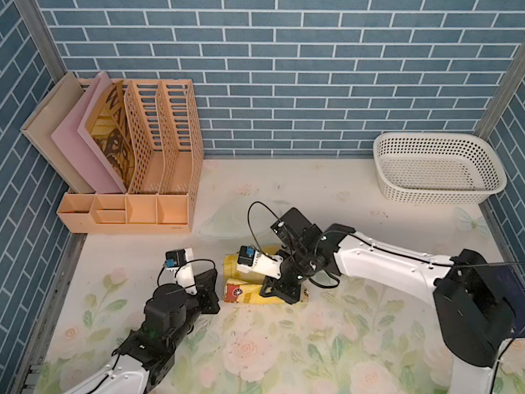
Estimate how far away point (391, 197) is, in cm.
110.4
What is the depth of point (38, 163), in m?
0.938
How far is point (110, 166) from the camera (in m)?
0.979
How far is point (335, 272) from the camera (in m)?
0.646
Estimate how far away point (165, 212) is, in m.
1.074
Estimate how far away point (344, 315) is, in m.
0.910
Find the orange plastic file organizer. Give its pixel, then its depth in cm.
(164, 193), 108.3 cm
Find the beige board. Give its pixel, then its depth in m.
(39, 128), 0.883 m
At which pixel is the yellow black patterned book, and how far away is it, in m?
(109, 125), 1.006 m
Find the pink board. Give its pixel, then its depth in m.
(71, 135), 0.922 m
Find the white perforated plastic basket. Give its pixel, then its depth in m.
(413, 169), 1.200 m
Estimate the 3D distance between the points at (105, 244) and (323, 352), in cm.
62.6
